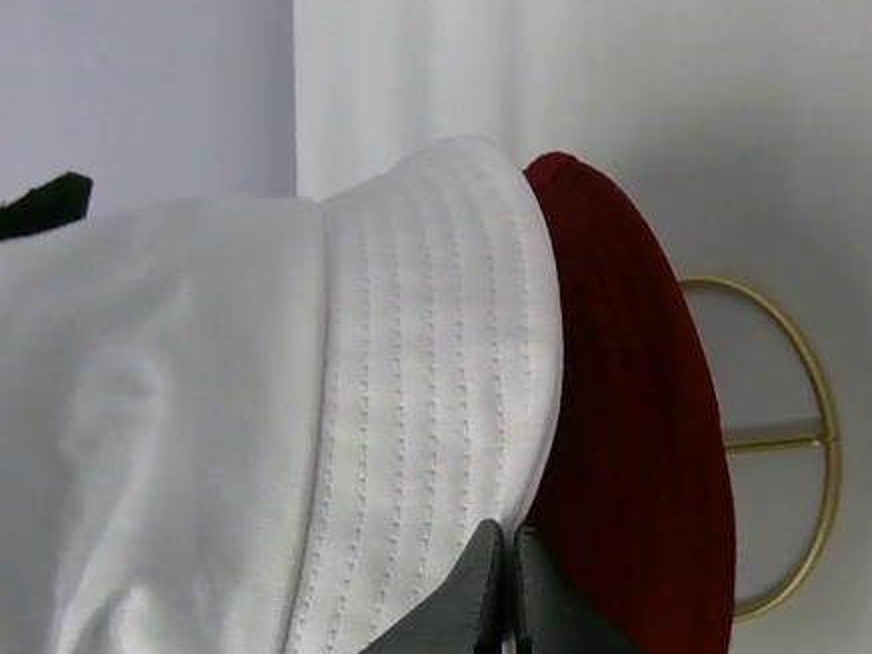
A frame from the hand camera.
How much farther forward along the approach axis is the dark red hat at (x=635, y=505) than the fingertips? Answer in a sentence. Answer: Depth-wise, along the approach, the dark red hat at (x=635, y=505) lies in front of the fingers by 1.6 cm.
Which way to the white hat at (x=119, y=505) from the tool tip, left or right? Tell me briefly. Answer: The white hat at (x=119, y=505) lies to the gripper's left.
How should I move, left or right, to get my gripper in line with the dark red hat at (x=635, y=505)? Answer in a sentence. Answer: From the hand's current position, the dark red hat at (x=635, y=505) is to the right.
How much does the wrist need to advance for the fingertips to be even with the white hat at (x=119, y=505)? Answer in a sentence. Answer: Moving straight along its axis, the tool tip reaches the level of the white hat at (x=119, y=505) after 2.3 cm.
